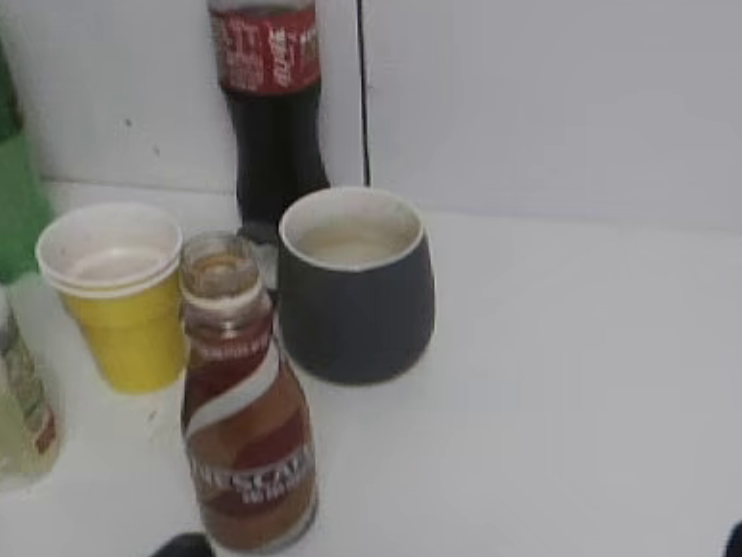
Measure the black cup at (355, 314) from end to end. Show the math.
Actual size: about 11.0 cm
Edge pixels: (355, 187), (355, 383)
Size in pixels = 383 - 187 = 196 px
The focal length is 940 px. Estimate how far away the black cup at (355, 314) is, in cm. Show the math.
Depth = focal length * actual size / size in pixels = 940 * 11.0 / 196 = 52.8 cm
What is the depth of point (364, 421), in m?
0.51
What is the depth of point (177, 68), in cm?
60.1
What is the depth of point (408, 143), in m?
0.63
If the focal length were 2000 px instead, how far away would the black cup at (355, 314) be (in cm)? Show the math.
Depth = focal length * actual size / size in pixels = 2000 * 11.0 / 196 = 112.2 cm
